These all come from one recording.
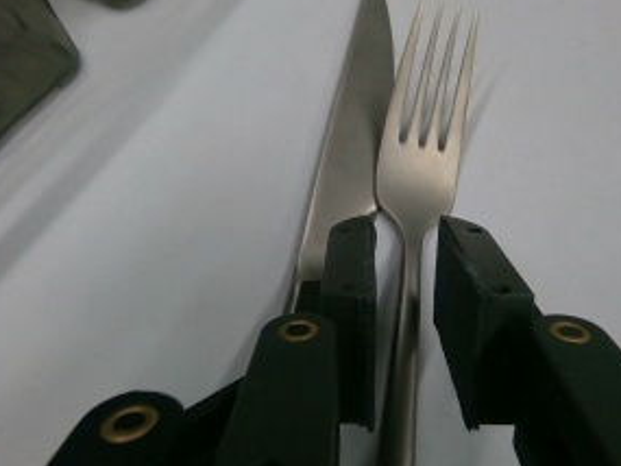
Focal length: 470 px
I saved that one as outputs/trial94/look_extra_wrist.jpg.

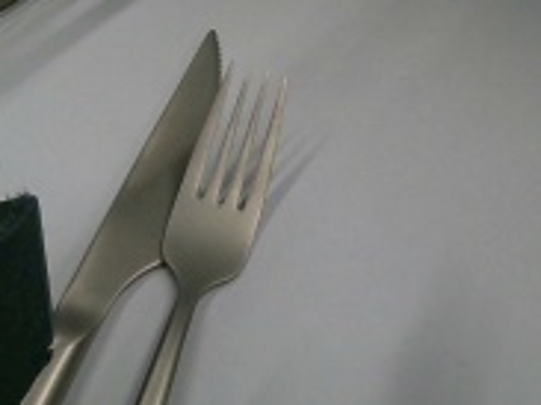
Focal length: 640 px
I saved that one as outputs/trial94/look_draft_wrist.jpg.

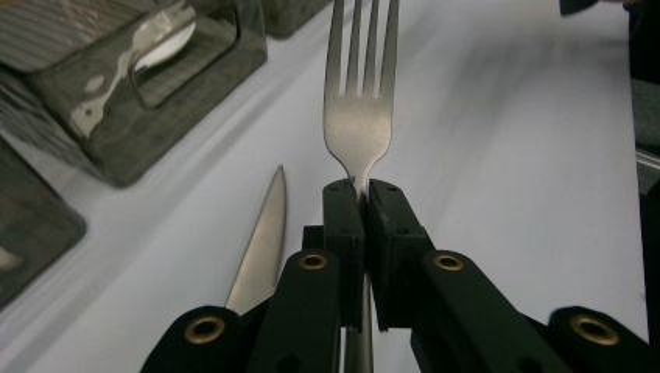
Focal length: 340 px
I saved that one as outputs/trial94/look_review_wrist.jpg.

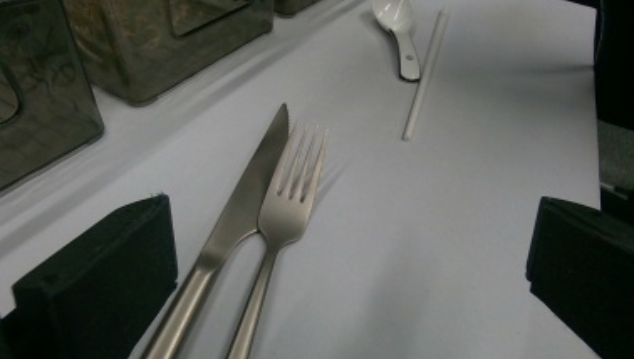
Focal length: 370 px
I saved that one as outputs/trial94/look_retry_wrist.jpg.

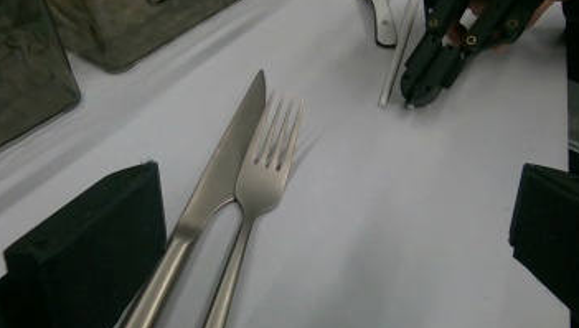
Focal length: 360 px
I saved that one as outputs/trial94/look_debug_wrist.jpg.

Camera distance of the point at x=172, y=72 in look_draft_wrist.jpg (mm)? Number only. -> 222
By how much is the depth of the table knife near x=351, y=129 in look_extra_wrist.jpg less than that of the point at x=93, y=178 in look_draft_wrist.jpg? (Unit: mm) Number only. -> 47
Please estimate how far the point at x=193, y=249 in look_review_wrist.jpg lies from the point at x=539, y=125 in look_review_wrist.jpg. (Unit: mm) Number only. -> 237
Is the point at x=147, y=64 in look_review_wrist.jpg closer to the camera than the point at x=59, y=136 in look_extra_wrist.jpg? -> No
